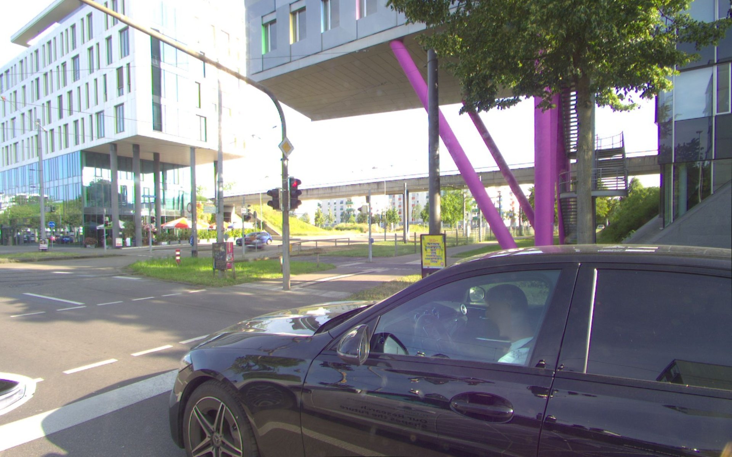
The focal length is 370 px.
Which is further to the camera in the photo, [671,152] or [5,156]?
[5,156]

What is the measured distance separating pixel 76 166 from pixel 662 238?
177ft

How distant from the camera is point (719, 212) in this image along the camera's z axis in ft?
46.9

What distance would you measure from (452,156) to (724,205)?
11092 millimetres

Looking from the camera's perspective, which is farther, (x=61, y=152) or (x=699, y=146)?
(x=61, y=152)

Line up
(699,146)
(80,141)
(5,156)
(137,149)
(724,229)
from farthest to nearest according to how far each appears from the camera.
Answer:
(5,156) → (80,141) → (137,149) → (699,146) → (724,229)

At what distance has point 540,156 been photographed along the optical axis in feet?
57.7

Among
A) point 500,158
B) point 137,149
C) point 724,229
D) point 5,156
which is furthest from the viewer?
point 5,156

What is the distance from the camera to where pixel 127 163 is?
4670 centimetres

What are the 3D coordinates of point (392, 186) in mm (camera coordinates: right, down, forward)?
(3177, -5840, 45807)

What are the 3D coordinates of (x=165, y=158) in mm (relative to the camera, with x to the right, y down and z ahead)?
(-25910, -9548, 48197)

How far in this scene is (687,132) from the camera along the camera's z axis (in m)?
16.6

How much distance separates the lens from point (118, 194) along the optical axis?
1565 inches

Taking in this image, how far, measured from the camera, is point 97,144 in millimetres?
40653

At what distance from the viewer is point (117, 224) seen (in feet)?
130

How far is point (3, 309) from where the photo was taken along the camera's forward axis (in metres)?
7.45

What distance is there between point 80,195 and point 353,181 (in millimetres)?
31998

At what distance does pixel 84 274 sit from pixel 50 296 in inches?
212

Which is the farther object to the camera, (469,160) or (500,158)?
(500,158)

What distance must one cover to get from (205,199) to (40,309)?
6136 centimetres

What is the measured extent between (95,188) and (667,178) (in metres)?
53.0

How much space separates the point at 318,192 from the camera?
51.9 metres

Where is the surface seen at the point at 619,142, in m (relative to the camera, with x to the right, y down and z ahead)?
(16.82, -5.93, 24.87)
